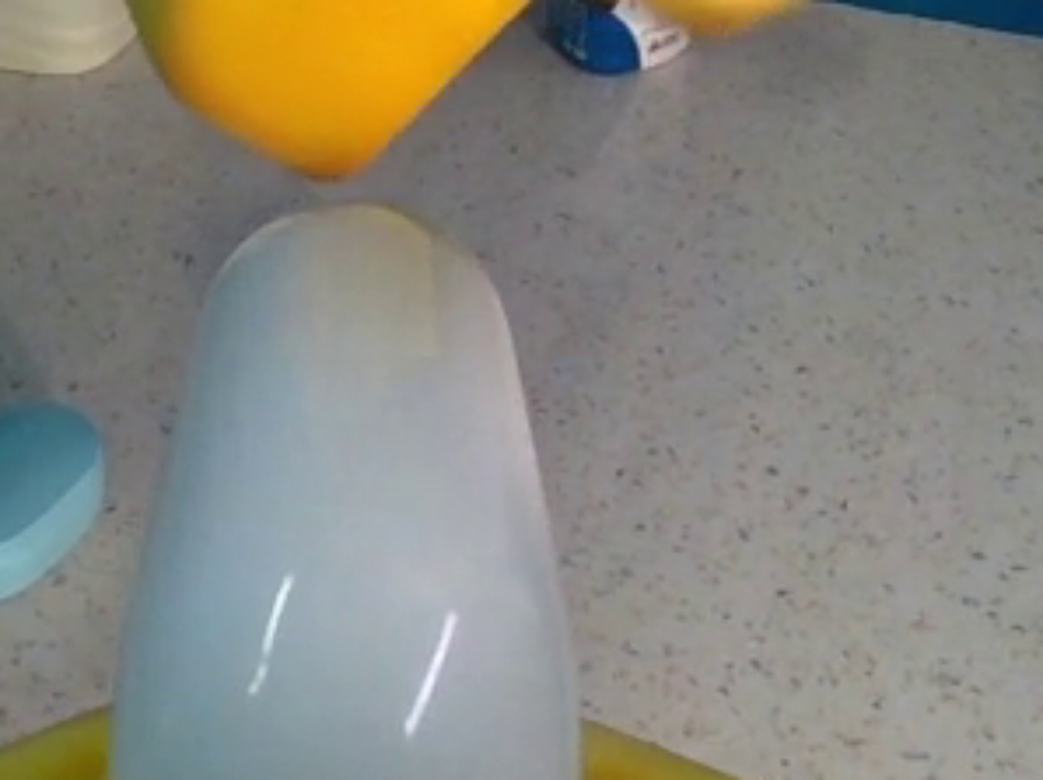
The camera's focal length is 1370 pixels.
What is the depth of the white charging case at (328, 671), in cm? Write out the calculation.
Physical size ~ 2.1 cm
Edge pixels: (120, 671), (575, 671)
Size in pixels = 575 - 120 = 455 px
Depth = focal length * physical size / size in pixels = 1370 * 2.1 / 455 = 6.3 cm
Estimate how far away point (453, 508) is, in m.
0.065
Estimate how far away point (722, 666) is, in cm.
33.4
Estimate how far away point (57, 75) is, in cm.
58.3
